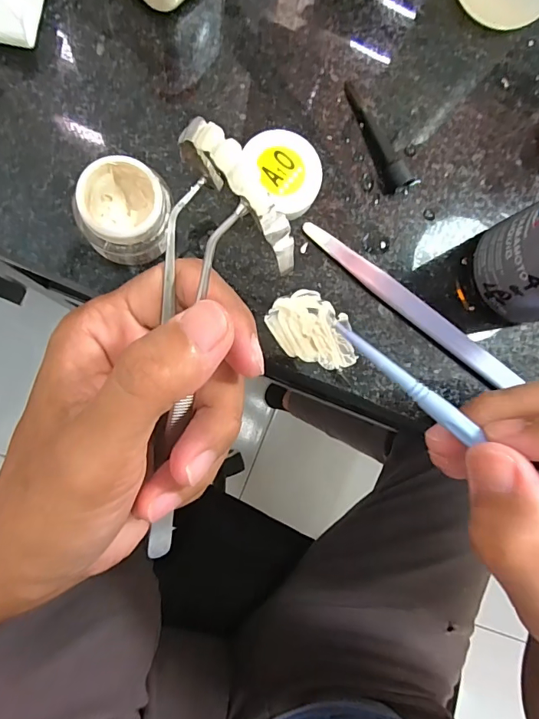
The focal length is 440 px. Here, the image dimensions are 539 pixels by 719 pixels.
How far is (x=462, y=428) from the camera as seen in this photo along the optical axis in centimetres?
13.5

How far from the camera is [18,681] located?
16.9 cm

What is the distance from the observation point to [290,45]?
7.09 inches

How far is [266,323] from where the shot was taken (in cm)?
17.4

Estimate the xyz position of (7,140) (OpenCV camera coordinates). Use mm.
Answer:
(-96, -80, 163)

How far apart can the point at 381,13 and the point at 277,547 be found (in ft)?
1.720

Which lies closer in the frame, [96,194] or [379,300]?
[96,194]

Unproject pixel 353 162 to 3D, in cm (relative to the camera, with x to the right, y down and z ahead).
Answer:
(3.4, -8.1, 18.2)

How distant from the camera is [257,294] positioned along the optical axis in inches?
6.85

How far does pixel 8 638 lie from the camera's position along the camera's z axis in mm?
187

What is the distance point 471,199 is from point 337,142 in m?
0.062

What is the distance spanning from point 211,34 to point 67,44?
0.055m

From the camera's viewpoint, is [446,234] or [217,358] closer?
[217,358]

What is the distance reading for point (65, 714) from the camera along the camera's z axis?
0.547 ft

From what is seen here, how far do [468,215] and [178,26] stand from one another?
0.457 feet

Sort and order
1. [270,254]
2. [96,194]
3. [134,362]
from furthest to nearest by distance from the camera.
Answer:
[270,254], [96,194], [134,362]

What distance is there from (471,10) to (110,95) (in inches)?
6.08

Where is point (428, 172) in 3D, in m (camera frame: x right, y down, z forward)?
(0.067, -0.079, 0.187)

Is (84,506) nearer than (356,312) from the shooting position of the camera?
Yes

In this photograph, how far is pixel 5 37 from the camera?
0.154 m

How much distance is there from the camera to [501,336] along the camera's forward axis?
18.8cm

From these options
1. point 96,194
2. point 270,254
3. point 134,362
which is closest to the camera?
point 134,362

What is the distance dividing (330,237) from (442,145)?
65 mm
